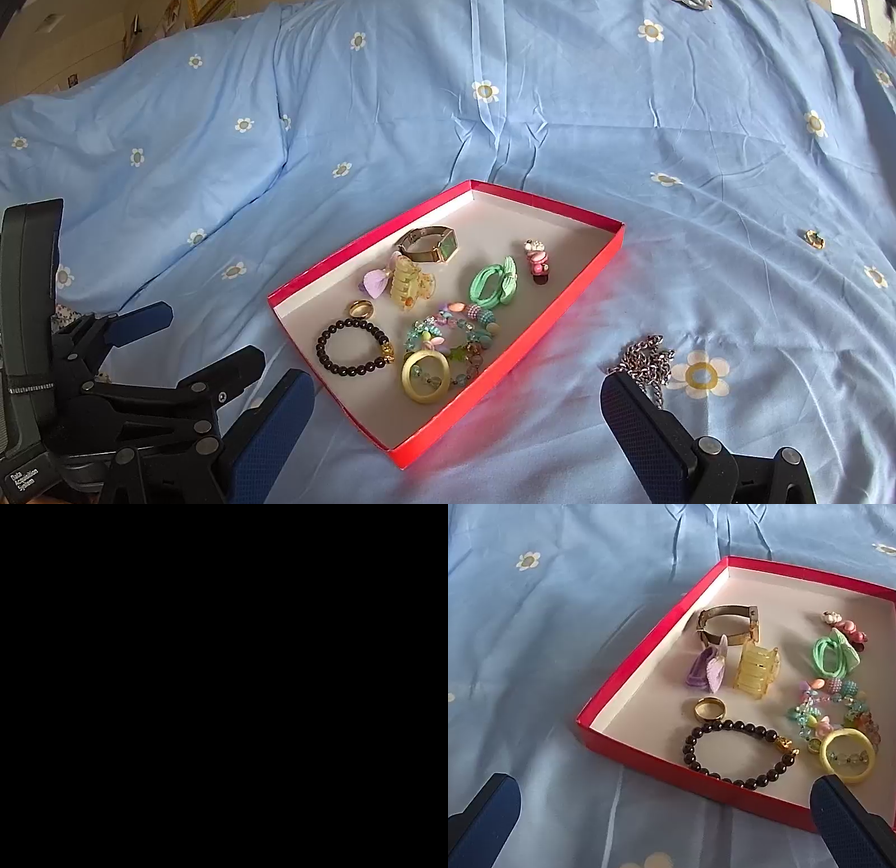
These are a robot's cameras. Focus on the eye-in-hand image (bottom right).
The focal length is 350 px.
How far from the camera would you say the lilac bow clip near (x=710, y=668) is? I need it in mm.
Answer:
252 mm
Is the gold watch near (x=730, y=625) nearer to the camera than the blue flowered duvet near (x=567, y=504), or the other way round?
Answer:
the gold watch
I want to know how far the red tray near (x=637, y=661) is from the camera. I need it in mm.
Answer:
272 mm
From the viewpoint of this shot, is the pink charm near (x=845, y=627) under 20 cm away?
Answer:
no
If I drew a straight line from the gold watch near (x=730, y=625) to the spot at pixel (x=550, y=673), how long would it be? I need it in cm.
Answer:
17.8 cm
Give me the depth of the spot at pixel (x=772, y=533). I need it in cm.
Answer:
48.2 cm
